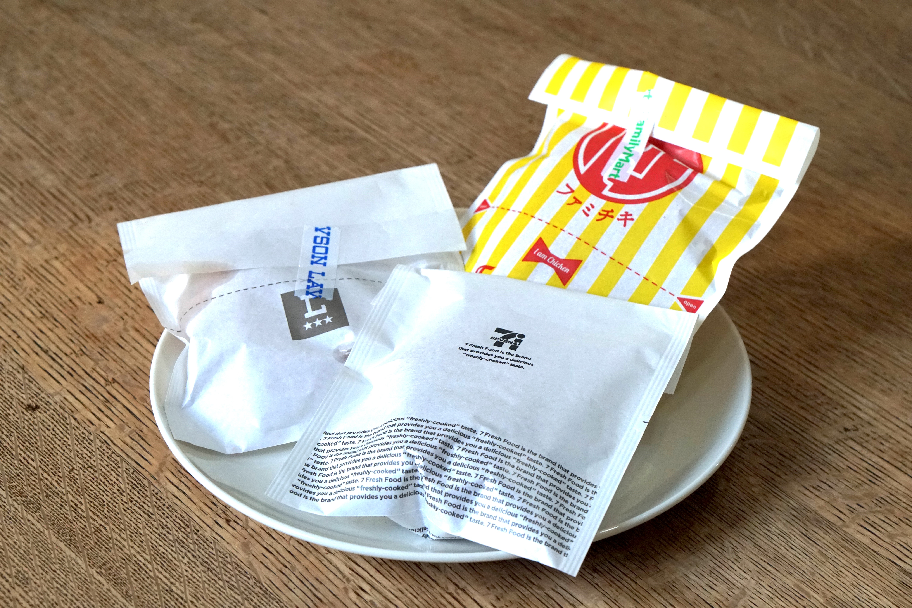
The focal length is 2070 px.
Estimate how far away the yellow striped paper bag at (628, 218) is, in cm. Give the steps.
Endpoints: (530, 93), (800, 182)
Physical size ≈ 12.8 cm
Size in the image = √((800 − 530)² + (182 − 93)²) = 284 px
Depth = focal length × physical size / size in the image = 2070 × 12.8 / 284 = 93.3 cm
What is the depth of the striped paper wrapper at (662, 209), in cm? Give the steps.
Endpoints: (529, 95), (797, 184)
Physical size ≈ 12.7 cm
Size in the image = √((797 − 529)² + (184 − 95)²) = 282 px
Depth = focal length × physical size / size in the image = 2070 × 12.7 / 282 = 93.2 cm
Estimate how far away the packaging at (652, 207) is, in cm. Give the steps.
Endpoints: (530, 93), (799, 181)
Physical size ≈ 12.7 cm
Size in the image = √((799 − 530)² + (181 − 93)²) = 283 px
Depth = focal length × physical size / size in the image = 2070 × 12.7 / 283 = 92.9 cm
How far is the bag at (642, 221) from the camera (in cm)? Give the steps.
Endpoints: (532, 91), (800, 181)
Physical size ≈ 12.7 cm
Size in the image = √((800 − 532)² + (181 − 91)²) = 283 px
Depth = focal length × physical size / size in the image = 2070 × 12.7 / 283 = 92.9 cm
